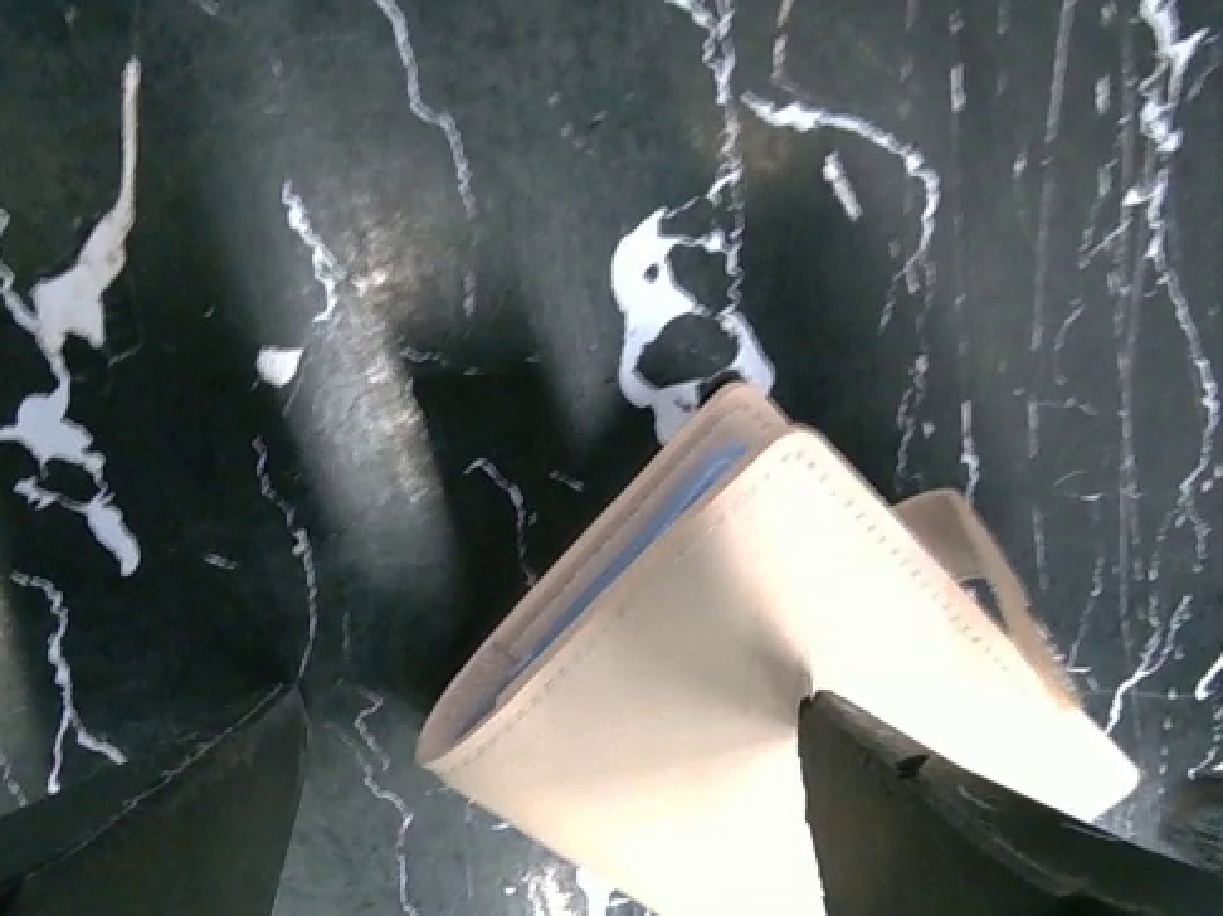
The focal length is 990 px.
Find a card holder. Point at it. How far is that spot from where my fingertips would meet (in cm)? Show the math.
Where the fingertips would meet: at (544, 713), depth ≈ 14.9 cm
Card holder: at (746, 582), depth ≈ 13.9 cm
Ahead = object depth − fingertip depth = 13.9 − 14.9 = -1.0 cm
Right of the fingertips ≈ 2.9 cm
Down from the fingertips ≈ -2.0 cm
Straight-line distance = √(ahead² + right² + down²) = √((-1.0)² + 2.9² + (-2.0)²) = 3.7 cm
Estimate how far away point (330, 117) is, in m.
0.13
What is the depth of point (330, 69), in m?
0.12
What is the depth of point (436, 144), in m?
0.13
